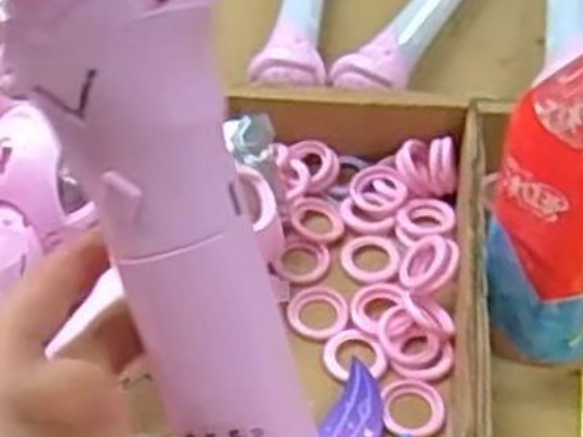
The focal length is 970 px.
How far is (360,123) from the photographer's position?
659 mm

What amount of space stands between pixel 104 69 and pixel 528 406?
41.7 cm

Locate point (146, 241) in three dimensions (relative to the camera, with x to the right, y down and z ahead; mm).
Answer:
(-35, 6, 231)

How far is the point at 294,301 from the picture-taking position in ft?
1.971

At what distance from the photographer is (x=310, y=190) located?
2.144ft

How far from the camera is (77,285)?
0.798 ft

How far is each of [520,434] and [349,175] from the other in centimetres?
21.3

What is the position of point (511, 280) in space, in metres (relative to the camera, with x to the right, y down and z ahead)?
(0.121, 0.035, 0.544)

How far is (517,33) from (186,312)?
567mm

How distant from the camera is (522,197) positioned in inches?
19.42

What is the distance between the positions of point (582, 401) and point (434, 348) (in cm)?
8.7

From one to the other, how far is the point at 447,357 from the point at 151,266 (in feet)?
1.190

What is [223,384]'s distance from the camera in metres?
0.243

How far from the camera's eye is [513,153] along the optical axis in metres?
0.488

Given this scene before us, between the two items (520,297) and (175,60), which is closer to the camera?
(175,60)

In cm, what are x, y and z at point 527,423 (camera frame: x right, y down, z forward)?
(13.4, 11.7, 55.6)

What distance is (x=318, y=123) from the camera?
26.12 inches

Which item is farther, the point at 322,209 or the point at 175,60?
the point at 322,209

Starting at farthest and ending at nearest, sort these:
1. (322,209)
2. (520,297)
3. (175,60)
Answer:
(322,209) > (520,297) > (175,60)

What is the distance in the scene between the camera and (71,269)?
242mm

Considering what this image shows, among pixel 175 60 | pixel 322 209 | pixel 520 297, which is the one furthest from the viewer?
pixel 322 209

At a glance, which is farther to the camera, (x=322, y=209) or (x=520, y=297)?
(x=322, y=209)

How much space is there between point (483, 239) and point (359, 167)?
0.136 metres
